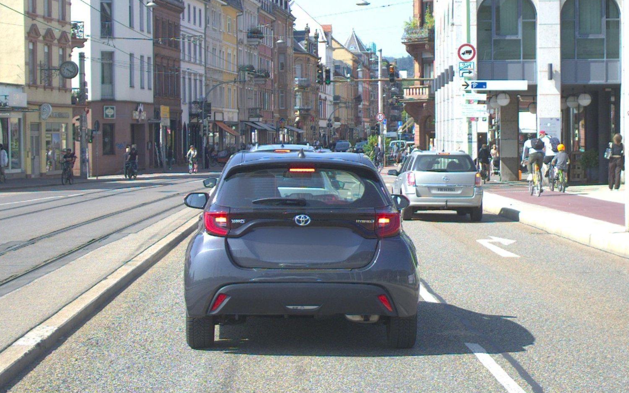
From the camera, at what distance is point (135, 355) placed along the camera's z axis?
10581mm

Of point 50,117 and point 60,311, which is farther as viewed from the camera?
point 50,117

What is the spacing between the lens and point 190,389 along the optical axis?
9131 millimetres

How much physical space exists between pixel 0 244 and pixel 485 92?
29.8 meters

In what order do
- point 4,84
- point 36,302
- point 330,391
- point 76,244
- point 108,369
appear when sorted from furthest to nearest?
point 4,84
point 76,244
point 36,302
point 108,369
point 330,391

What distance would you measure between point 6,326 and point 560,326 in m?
4.69

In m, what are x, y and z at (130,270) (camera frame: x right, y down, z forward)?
(-2.09, 0.84, 16.40)

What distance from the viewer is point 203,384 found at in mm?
9216

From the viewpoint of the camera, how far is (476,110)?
4939 centimetres

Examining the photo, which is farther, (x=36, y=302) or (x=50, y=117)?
(x=50, y=117)

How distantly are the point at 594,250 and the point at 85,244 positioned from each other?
7.68 m

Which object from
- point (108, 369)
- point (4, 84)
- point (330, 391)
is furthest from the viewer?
point (4, 84)

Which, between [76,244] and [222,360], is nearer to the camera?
[222,360]

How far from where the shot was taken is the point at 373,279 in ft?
33.9

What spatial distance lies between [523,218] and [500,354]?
2029 cm

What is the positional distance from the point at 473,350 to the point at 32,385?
3.47 m

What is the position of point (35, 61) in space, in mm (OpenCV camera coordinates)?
(-13791, -6602, 70985)

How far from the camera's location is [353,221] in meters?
10.5

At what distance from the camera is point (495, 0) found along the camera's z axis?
49.3 metres

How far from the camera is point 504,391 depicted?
29.8 feet

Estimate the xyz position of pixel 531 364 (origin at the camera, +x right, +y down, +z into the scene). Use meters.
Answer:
(1.54, 1.19, 10.27)

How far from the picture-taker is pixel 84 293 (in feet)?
45.6

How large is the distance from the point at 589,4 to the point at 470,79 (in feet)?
15.7
